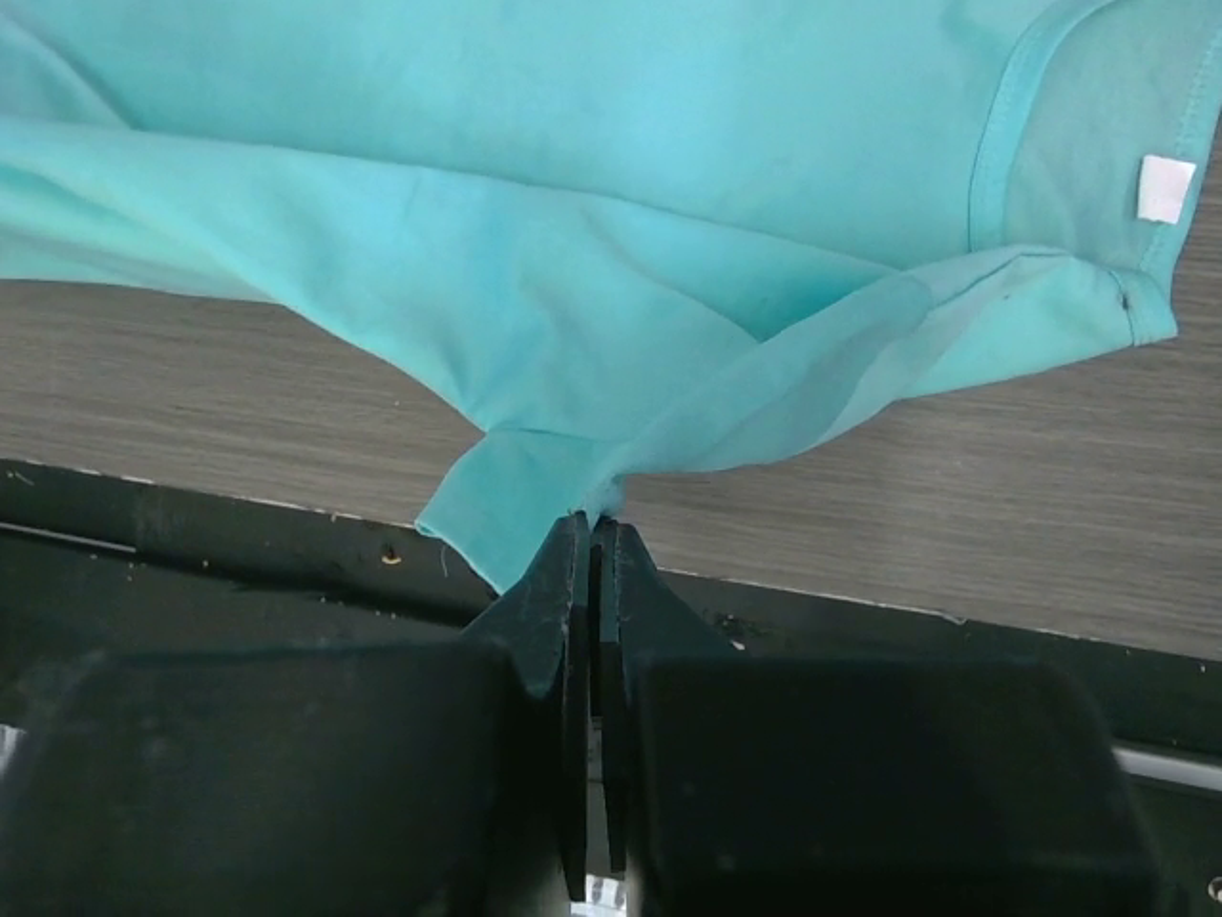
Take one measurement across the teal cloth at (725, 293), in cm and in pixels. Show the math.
Real size ≈ 42.5 cm
Edge pixels: (189, 293), (1169, 293)
Size in the image = 1169 - 189 = 980 px
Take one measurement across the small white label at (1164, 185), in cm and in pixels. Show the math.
Real size ≈ 2.3 cm
Edge pixels: (1158, 220), (1170, 160)
Size in the image = sqrt((1170 - 1158)^2 + (220 - 160)^2) = 61 px
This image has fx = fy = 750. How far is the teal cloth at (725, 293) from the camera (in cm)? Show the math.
Distance from the camera = focal length * real size / size in the image = 750 * 42.5 / 980 = 32.5 cm
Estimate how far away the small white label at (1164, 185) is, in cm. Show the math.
Distance from the camera = focal length * real size / size in the image = 750 * 2.3 / 61 = 28.3 cm
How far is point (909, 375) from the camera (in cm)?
28.3
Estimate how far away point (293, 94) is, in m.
0.346
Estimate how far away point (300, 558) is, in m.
0.370
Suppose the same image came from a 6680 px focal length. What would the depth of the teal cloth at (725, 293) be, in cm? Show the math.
Distance from the camera = focal length * real size / size in the image = 6680 * 42.5 / 980 = 289.7 cm
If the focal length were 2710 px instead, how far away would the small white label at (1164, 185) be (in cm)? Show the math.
Distance from the camera = focal length * real size / size in the image = 2710 * 2.3 / 61 = 102.2 cm
